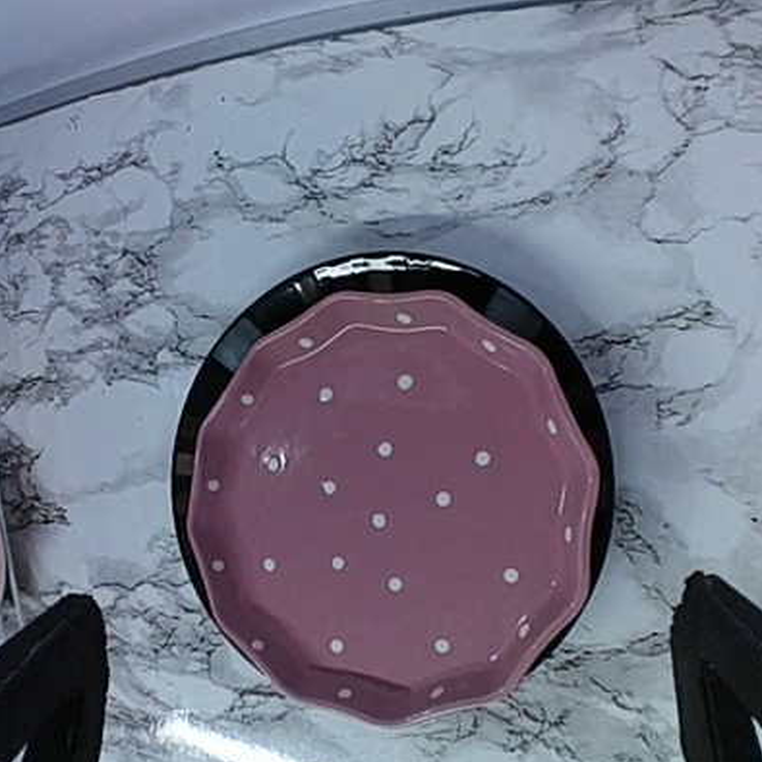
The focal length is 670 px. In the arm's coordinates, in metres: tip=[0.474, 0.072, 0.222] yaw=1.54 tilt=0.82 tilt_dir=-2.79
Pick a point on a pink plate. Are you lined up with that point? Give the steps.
Pink plate: at (391, 503)
Where the gripper would land, going straight down: (551, 539)
Error right in the image ≈ -0.071 m
Error up in the image ≈ 0.017 m
Image right, in the arm's axes = (cos(yaw), sin(yaw)) = (cos(1.54), sin(1.54)) = (0.031, 1.000)
Image up, in the arm's axes = (-sin(yaw), cos(yaw)) = (-1.000, 0.031)
Move = error right × image right + error up × image up = -0.071 × (0.031, 1.000) + 0.017 × (-1.000, 0.031) = (-0.019, -0.070) m
Goal = tip + move = (0.474, 0.072) + (-0.019, -0.070) = (0.455, 0.002) m
Distance to move = √((-0.019)² + (-0.070)²) = 0.073 m
Lined up (within 0.02 m)? 0.073 ≥ 0.02, so no
